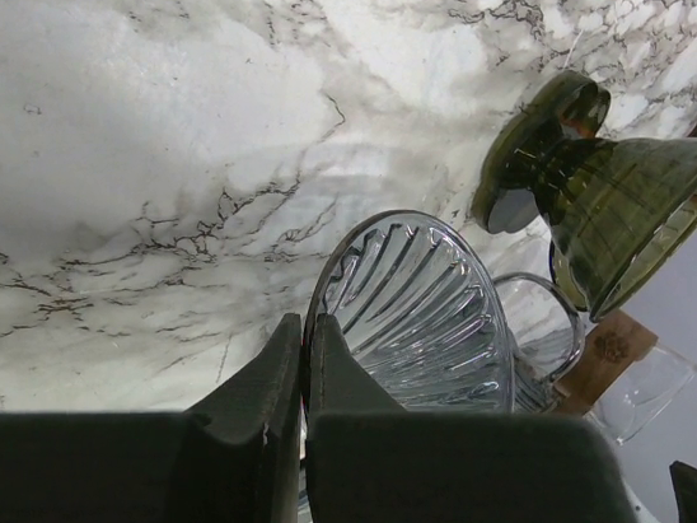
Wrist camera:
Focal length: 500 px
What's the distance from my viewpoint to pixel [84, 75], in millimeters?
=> roughly 107 mm
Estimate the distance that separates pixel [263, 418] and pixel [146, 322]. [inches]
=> roughly 4 in
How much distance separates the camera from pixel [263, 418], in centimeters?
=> roughly 7 cm
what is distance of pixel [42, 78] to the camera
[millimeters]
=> roughly 102 mm
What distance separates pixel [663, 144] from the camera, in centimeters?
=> roughly 22 cm
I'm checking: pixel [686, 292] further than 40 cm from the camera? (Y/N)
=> Y
